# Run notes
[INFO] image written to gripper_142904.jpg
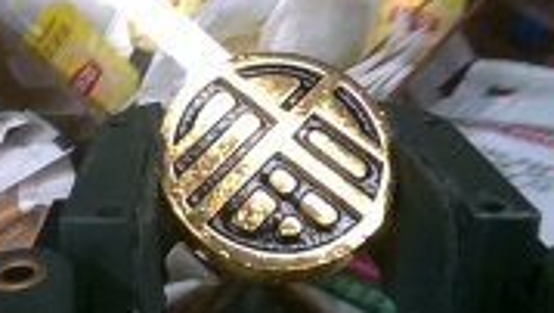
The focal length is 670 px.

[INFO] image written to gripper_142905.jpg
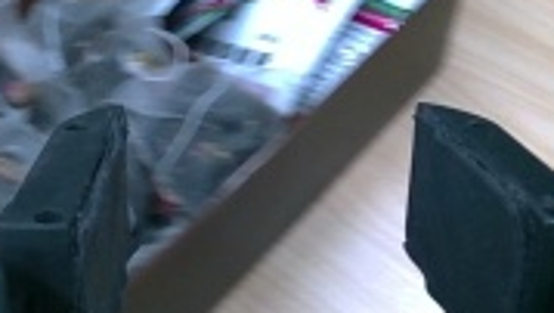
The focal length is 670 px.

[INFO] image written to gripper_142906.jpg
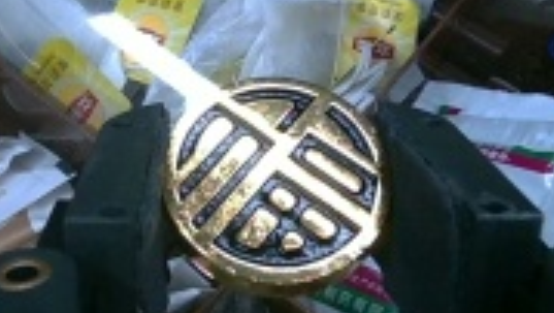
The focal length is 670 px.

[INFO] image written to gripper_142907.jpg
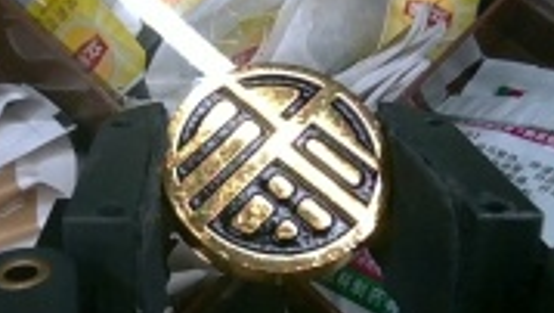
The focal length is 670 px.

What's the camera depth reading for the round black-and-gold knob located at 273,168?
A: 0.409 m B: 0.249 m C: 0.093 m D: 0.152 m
C
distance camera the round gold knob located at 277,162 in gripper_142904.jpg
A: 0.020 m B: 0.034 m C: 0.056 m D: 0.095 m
D
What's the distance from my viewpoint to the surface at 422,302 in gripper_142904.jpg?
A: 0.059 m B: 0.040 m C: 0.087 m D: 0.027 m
C
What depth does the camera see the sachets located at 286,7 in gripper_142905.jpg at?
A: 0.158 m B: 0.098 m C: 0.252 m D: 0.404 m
C
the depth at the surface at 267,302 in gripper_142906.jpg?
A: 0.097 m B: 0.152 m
B
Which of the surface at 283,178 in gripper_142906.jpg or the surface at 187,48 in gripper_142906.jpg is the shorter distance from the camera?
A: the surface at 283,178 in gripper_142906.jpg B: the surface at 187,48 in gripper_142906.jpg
A
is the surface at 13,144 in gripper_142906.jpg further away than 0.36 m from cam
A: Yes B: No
B
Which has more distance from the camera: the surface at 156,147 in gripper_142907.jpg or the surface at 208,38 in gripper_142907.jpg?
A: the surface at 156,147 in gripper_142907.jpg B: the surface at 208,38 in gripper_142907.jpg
B
